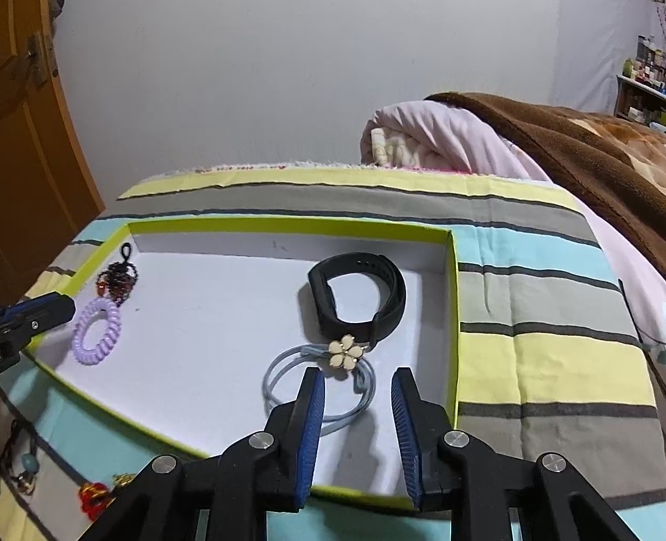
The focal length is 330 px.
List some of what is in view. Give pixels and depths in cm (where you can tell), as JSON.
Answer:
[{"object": "dark red bead bracelet", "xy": [118, 281]}, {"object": "black wristband", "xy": [358, 298], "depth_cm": 19.5}, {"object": "cream flower", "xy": [344, 353], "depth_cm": 15.0}, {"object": "blue bead", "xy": [28, 463]}, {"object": "purple spiral hair tie", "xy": [97, 332]}]

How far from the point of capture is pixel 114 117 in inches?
37.51

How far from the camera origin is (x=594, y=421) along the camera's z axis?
0.108 m

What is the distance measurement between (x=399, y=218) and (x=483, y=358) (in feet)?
0.455

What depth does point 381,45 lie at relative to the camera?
1.014m

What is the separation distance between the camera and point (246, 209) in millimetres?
299

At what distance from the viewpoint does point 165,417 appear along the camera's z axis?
0.478 ft

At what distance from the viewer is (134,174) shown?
1127mm

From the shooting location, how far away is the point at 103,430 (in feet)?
0.458

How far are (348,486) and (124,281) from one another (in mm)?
218

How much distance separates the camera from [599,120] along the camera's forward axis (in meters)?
0.530

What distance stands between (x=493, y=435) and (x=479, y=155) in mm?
401

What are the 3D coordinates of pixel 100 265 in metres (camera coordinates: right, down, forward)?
(-0.204, -0.009, 0.232)

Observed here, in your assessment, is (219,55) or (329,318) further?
(219,55)

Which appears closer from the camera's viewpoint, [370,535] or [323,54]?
[370,535]

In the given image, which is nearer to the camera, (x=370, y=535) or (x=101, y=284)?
(x=370, y=535)

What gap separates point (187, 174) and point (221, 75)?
84.7 cm

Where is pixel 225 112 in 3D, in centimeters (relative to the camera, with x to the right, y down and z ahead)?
(-40.8, -59.9, 107.4)
